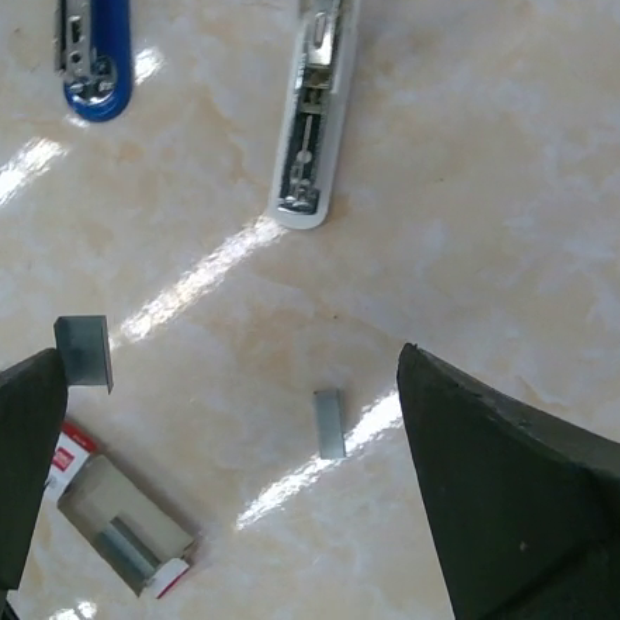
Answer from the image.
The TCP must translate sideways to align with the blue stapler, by 7.3 cm left.
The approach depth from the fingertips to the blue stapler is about 19.1 cm.
